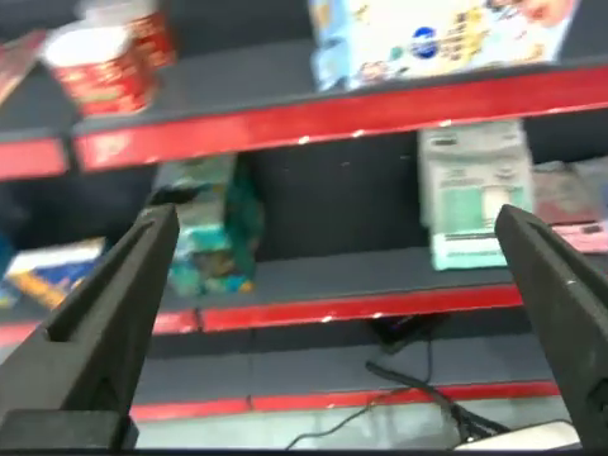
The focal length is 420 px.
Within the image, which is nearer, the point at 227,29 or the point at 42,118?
the point at 42,118

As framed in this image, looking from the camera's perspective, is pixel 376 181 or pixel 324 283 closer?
pixel 324 283

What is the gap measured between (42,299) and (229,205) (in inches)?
15.87

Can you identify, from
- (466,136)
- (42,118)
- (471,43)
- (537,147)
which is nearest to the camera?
(471,43)

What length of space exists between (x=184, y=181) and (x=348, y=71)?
353mm

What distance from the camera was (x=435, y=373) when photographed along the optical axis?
954 mm

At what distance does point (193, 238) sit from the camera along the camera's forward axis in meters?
0.621

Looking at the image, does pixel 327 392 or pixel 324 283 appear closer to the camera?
pixel 324 283

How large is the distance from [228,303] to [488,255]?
0.450 m

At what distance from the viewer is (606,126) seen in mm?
786

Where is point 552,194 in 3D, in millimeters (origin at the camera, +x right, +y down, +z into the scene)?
(454, -61, 753)

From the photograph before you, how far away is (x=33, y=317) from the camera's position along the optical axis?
0.739 meters

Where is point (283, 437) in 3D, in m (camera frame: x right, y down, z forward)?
(-0.047, 0.489, 0.963)

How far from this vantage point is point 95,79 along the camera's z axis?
0.421 meters

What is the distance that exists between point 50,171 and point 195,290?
32.6 cm

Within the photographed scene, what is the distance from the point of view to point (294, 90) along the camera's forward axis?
0.432m

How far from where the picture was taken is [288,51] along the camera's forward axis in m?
0.492

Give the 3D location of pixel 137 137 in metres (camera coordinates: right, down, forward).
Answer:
(-0.175, -0.095, 0.444)

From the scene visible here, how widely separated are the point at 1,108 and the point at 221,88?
0.265 meters

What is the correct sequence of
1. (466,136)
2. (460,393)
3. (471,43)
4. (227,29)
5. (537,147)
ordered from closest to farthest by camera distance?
(471,43) < (227,29) < (466,136) < (537,147) < (460,393)

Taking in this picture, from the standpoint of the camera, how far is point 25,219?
91.7 cm

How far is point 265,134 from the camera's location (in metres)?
0.439

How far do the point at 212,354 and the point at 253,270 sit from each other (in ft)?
1.229
